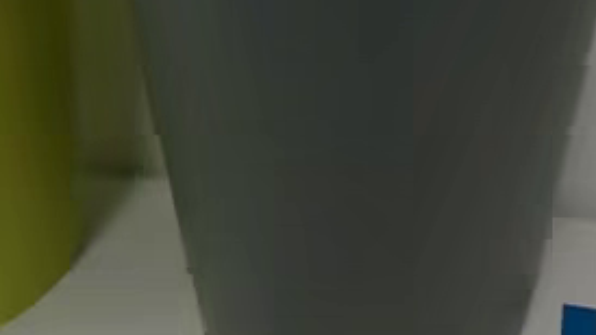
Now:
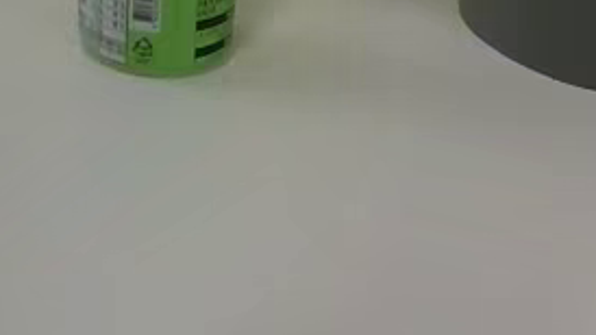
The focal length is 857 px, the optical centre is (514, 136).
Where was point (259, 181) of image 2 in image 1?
out of view
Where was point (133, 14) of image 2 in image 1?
out of view
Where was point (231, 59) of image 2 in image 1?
out of view
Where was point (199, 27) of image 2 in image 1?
out of view
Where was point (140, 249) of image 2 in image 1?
out of view
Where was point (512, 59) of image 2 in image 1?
out of view
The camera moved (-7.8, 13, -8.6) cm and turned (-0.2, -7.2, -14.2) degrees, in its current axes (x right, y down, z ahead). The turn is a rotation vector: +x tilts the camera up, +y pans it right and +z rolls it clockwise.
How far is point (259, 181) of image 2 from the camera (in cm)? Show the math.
Same point in image 1: out of view, so can't triangulate
Depth by eye ≈ 31.8 cm
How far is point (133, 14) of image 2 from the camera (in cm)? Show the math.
Same point in image 1: out of view, so can't triangulate
Depth by eye ≈ 34.1 cm
